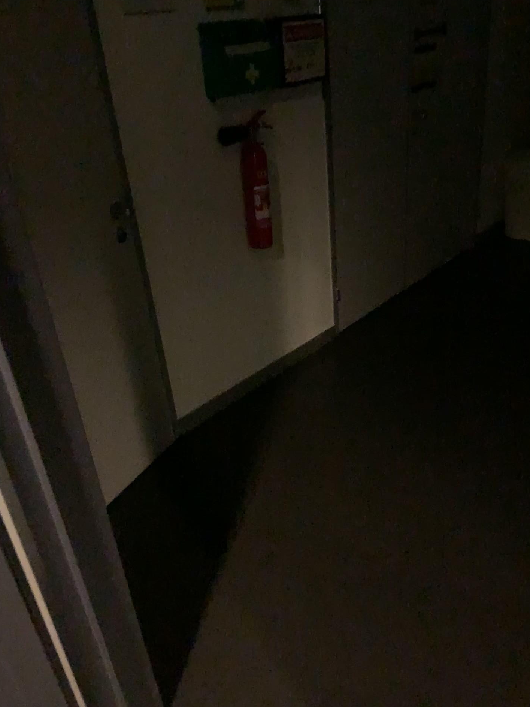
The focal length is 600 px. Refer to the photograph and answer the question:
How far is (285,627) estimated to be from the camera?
1718 mm

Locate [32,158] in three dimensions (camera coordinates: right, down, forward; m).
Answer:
(-0.66, -0.55, 1.69)

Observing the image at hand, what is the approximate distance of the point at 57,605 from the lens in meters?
1.15

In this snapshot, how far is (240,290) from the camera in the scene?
2651 mm

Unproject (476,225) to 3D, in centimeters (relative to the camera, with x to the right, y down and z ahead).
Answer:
(154, -93, 438)

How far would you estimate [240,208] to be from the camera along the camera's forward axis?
252 cm

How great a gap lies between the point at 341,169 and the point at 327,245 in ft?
1.22

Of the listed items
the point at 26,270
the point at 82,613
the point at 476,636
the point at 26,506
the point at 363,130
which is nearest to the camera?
the point at 26,270

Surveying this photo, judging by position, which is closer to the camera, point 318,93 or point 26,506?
point 26,506

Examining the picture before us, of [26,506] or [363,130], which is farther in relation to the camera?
[363,130]

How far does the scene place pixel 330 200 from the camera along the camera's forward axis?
2.94 m

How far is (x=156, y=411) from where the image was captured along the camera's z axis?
2408 millimetres

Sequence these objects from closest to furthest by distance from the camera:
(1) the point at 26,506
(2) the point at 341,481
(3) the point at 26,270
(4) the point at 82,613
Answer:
(3) the point at 26,270
(1) the point at 26,506
(4) the point at 82,613
(2) the point at 341,481

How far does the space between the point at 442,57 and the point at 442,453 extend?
232cm

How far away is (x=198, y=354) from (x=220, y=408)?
1.00ft

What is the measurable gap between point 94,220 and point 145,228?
238 millimetres

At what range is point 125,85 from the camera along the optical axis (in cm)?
196

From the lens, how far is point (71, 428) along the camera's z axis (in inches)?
42.2

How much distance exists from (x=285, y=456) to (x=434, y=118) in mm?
2250

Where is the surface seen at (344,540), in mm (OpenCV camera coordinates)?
(261, 615, 1986)

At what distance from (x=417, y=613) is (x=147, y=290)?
1.42 m

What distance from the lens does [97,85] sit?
6.15 feet

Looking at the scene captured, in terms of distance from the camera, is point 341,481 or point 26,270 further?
point 341,481
